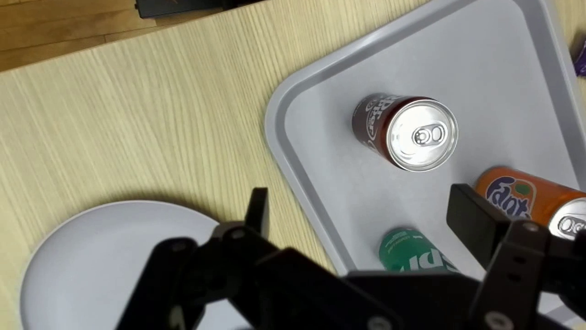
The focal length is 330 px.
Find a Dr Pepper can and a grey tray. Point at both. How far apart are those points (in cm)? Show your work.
Dr Pepper can: pixel (404, 125), depth: about 24.1 cm
Grey tray: pixel (470, 53), depth: about 33.8 cm
Difference in the image plane: about 12.9 cm
Depth difference = 33.8 - 24.1 = 9.7 cm
Distance = sqrt(difference in the image plane^2 + depth difference^2) = sqrt(12.9^2 + 9.7^2) = 16.1 cm
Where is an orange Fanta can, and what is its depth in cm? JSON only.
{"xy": [529, 197], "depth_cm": 29.5}
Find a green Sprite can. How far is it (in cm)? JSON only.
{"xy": [408, 252], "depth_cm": 33.5}
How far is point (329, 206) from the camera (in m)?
0.363
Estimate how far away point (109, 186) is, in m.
0.346
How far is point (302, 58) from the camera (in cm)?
33.1
